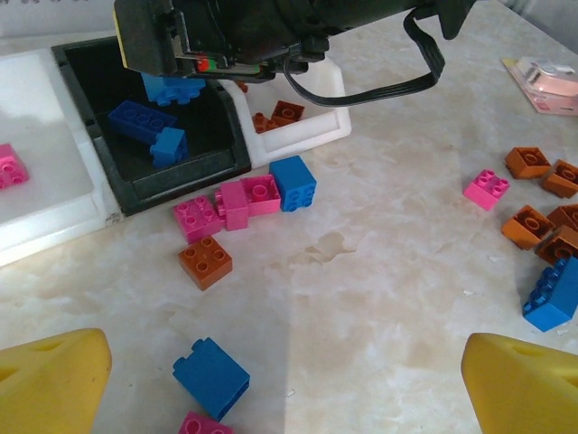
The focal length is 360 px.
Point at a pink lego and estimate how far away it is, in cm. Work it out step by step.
Position in the image: (486, 189)
Edge pixels: (475, 203), (497, 176)
Span in pixels = sqrt((497 - 475)^2 + (203 - 176)^2) = 35 px
Actual span: about 3.6 cm
Distance = focal length * actual span / span in pixels = 360 * 3.6 / 35 = 37.0 cm
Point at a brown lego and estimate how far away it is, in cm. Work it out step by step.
Position in the image: (205, 261)
Edge pixels: (193, 244), (218, 279)
Span in pixels = sqrt((218 - 193)^2 + (279 - 244)^2) = 43 px
Actual span: about 3.5 cm
Distance = focal length * actual span / span in pixels = 360 * 3.5 / 43 = 29.3 cm
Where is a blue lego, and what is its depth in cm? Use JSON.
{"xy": [209, 374], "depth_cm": 22.3}
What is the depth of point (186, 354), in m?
0.258
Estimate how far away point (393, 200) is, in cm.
36.7
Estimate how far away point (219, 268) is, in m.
0.281
